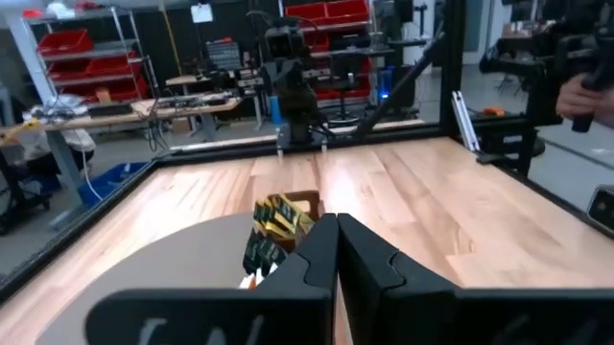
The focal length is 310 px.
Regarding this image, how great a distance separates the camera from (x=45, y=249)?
1.423ft

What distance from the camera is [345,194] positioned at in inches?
21.01

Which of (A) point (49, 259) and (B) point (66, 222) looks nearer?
(A) point (49, 259)

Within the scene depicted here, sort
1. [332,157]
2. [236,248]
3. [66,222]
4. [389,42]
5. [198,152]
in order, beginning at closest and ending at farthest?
[236,248] < [332,157] < [198,152] < [66,222] < [389,42]

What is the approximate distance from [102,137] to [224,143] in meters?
4.242

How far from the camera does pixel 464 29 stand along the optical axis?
0.653 meters

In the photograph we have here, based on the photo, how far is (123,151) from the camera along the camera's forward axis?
11.726ft

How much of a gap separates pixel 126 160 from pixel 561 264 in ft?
12.063

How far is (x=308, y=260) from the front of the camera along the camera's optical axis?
71mm

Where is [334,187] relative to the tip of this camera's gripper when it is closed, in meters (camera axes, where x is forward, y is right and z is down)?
(0.453, 0.035, 0.003)

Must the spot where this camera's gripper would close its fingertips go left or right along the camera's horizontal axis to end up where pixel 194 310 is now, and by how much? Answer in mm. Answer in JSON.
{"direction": "left", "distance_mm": 23}

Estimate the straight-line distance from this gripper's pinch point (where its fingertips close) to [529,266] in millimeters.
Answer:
325

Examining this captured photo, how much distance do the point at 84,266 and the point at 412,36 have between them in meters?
4.102

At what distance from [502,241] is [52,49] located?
16.699ft

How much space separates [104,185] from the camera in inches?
99.44

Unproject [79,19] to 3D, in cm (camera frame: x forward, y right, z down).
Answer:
(400.1, -300.1, -202.9)

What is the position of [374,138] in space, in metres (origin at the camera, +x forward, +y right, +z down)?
(0.753, 0.157, -0.089)

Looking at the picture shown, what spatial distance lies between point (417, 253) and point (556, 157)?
9.144ft

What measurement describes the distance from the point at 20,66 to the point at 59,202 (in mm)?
2881

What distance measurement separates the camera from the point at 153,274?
38.4cm

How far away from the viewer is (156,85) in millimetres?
4075

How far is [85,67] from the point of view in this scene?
3.855m

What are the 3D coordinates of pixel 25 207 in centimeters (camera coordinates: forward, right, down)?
(249.1, -230.3, 26.1)

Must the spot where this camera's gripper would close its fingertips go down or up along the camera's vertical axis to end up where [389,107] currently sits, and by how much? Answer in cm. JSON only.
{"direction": "up", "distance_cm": 17.7}

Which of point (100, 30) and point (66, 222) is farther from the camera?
point (100, 30)

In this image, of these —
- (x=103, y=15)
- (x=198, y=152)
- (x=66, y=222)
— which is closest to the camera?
(x=198, y=152)
